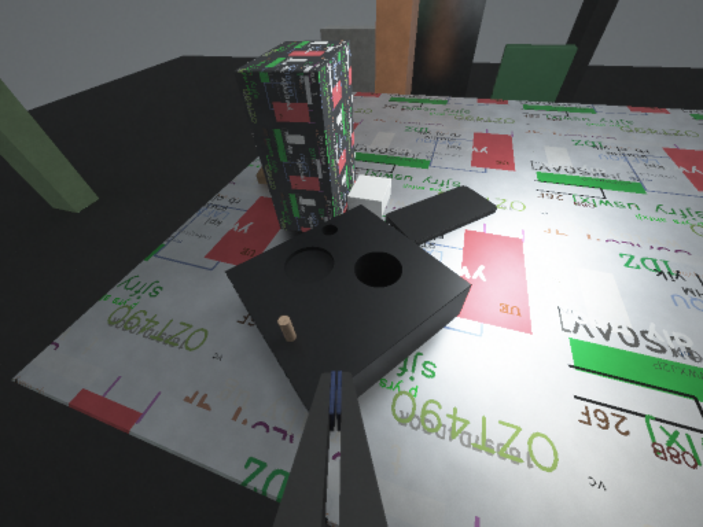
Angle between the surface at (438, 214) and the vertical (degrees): 90°
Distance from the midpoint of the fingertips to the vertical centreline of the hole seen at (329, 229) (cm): 19.1 cm
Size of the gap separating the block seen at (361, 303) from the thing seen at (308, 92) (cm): 1.9 cm
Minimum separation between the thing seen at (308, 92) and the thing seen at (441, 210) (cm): 5.8 cm
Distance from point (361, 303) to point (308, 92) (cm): 19.2 cm
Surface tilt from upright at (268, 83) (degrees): 0°
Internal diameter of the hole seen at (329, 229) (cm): 1.8 cm
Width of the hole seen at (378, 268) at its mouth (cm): 4.5 cm
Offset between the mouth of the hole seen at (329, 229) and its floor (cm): 1.0 cm
